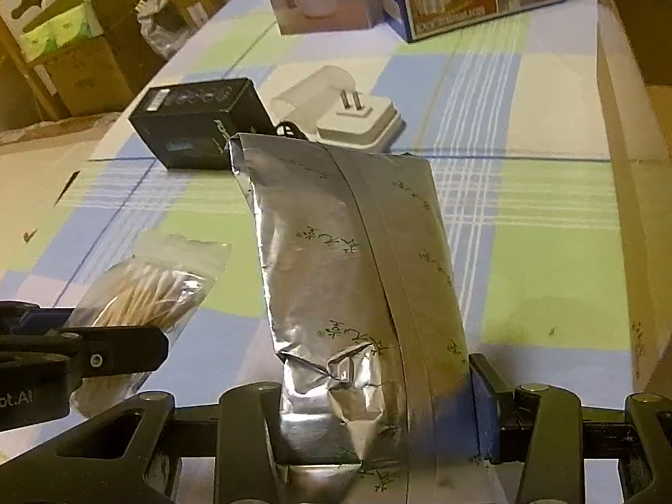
How far should the jaws open to grab the silver foil packet at pixel [366, 329]? [cm] Answer in JSON.
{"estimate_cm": 4.8}

